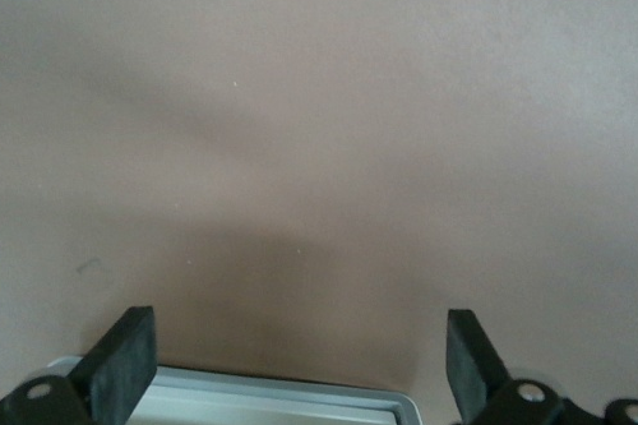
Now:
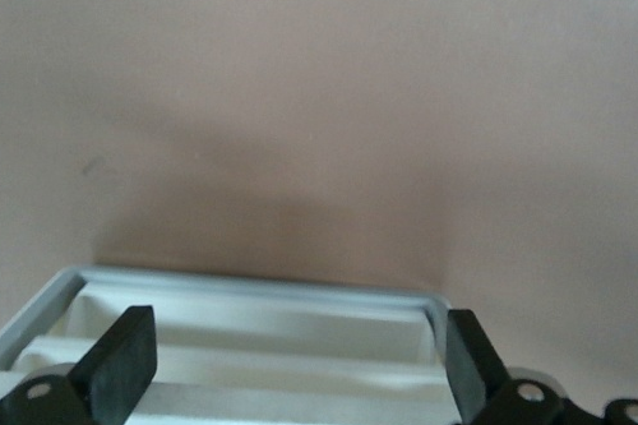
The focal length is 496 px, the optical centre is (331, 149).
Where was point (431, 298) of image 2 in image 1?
[400, 399]
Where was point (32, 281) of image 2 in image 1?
[17, 367]
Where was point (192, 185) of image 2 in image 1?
[181, 288]
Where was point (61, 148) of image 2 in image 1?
[58, 248]
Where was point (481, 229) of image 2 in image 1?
hidden
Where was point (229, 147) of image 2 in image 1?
[219, 257]
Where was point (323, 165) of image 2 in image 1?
[306, 277]
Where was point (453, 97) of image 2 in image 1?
[429, 225]
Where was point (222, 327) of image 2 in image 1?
[201, 422]
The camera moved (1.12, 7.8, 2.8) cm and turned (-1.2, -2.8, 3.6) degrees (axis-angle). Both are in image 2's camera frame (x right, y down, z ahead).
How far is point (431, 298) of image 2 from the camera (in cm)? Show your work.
In image 1: (400, 399)
Lens distortion: small
Without the rotation = (400, 399) rotated by (1.2, 2.8, -3.6) degrees = (439, 383)
Disparity in y = 383 - 298 = 85 px
Pixels from centre = 383 - 149 = 234 px
Depth = (focal length * move down - pixels from centre * move ahead) / disparity = (496 * 7.8 - 234 * 2.8) / 85 = (3868.8 - 655.2) / 85 = 3213.6 / 85 = 37.8 cm
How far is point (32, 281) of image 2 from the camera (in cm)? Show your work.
In image 1: (17, 367)
Lens distortion: small
Without the rotation = (17, 367) rotated by (1.2, 2.8, -3.6) degrees = (66, 367)
Disparity in y = 367 - 281 = 86 px
Pixels from centre = 367 - 149 = 218 px
Depth = (focal length * move down - pixels from centre * move ahead) / disparity = (496 * 7.8 - 218 * 2.8) / 86 = (3868.8 - 610.4) / 86 = 3258.4 / 86 = 37.9 cm
